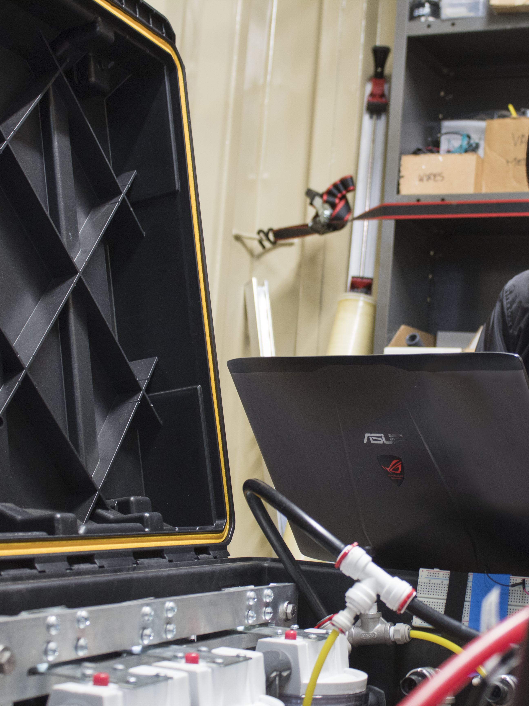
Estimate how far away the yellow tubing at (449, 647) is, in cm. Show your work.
Edges: (411, 629), (488, 671)
Real span: about 7.5 cm
Apparent span = sqrt((488 - 411)^2 + (671 - 629)^2) = 88 px
Focal length: about 800 px
Distance = focal length * real span / apparent span = 800 * 7.5 / 88 = 68.2 cm
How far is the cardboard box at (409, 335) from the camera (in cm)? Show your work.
Edges: (391, 339), (435, 339)
Real span: about 12.5 cm
Apparent span = 435 - 391 = 44 px
Distance = focal length * real span / apparent span = 800 * 12.5 / 44 = 227.3 cm
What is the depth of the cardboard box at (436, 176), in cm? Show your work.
Edges: (399, 174), (482, 173)
Real span: about 23.0 cm
Apparent span = sqrt((482 - 399)^2 + (174 - 173)^2) = 83 px
Distance = focal length * real span / apparent span = 800 * 23.0 / 83 = 221.7 cm
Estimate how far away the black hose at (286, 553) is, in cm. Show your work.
Edges: (255, 479), (324, 617)
Real span: about 15.9 cm
Apparent span = sqrt((324 - 255)^2 + (617 - 479)^2) = 154 px
Distance = focal length * real span / apparent span = 800 * 15.9 / 154 = 82.6 cm
